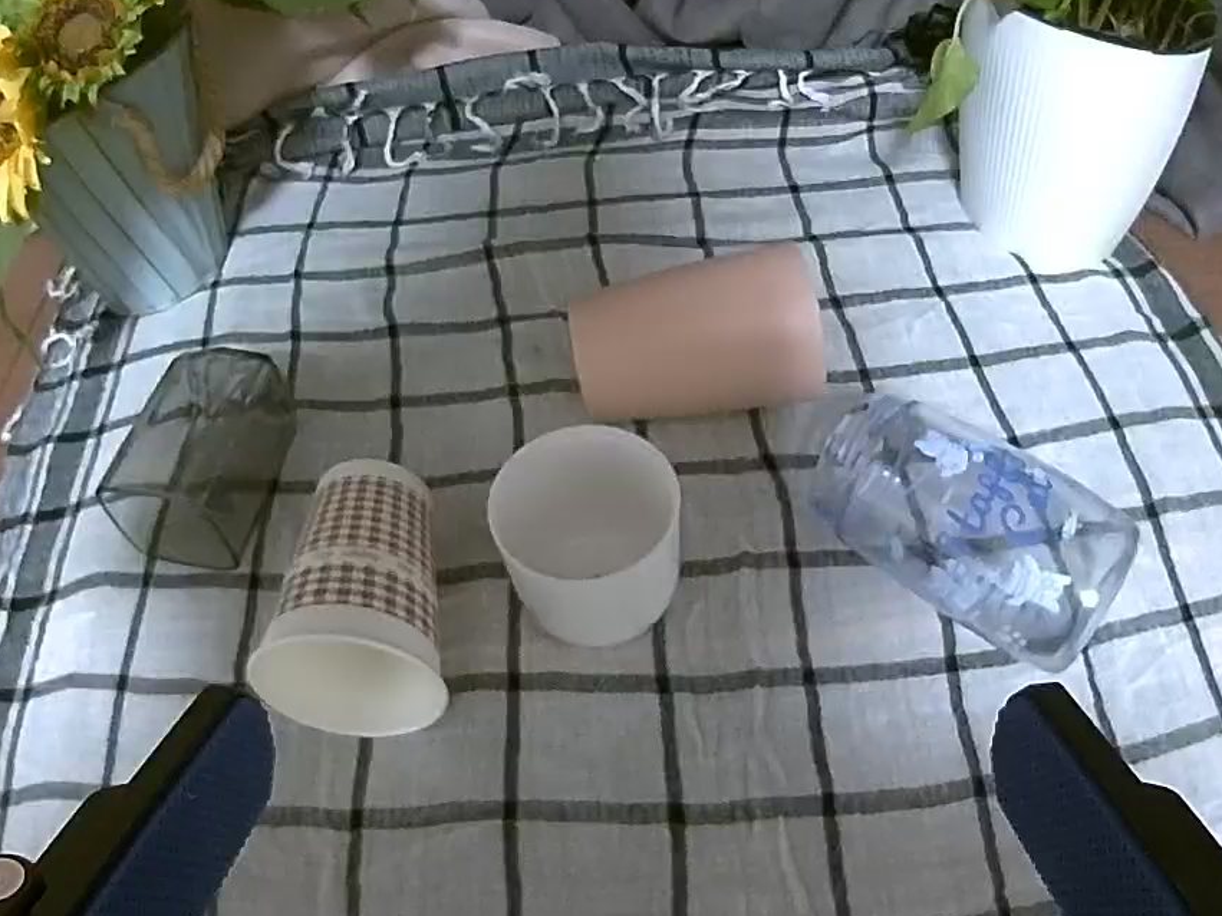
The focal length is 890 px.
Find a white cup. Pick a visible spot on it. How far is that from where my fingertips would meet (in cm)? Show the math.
Where the fingertips would meet: pixel (635, 681), depth ≈ 12.9 cm
White cup: pixel (589, 530), depth ≈ 30.4 cm
Forward = object depth - fingertip depth = 30.4 - 12.9 = 17.5 cm
Right of the fingertips ≈ -1.4 cm
Down from the fingertips ≈ -0.4 cm
Distance = √(forward² + right² + down²) = √(17.5² + (-1.4)² + (-0.4)²) = 17.6 cm
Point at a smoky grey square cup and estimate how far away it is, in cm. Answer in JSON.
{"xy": [201, 458], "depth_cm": 41.3}
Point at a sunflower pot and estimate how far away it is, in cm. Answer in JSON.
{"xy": [101, 128], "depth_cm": 37.9}
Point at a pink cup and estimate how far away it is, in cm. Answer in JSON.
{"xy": [700, 333], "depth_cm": 37.1}
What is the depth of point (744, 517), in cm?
37.5
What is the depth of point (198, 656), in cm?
34.5
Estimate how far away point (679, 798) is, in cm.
30.1
